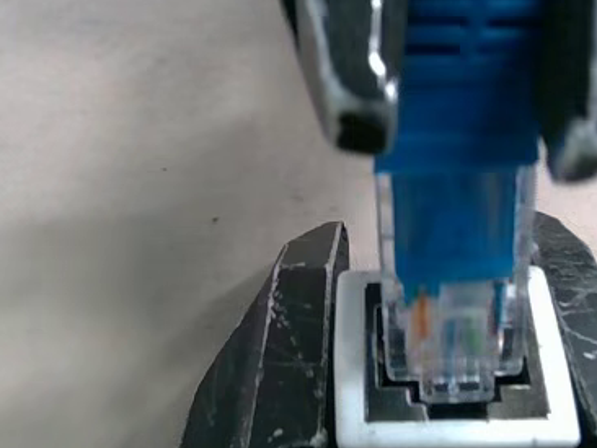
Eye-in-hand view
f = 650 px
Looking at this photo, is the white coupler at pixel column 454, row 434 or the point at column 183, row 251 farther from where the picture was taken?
The point at column 183, row 251, by depth.

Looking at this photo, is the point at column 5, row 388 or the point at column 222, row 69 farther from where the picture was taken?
The point at column 222, row 69, by depth.

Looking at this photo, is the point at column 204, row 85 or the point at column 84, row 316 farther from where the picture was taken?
The point at column 204, row 85, by depth.

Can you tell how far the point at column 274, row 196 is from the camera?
Estimated at 11.5 cm.

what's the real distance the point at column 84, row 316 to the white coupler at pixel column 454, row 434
Roughly 6.4 cm in a straight line.

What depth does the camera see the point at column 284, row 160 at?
Somewhere near 12.0 cm.

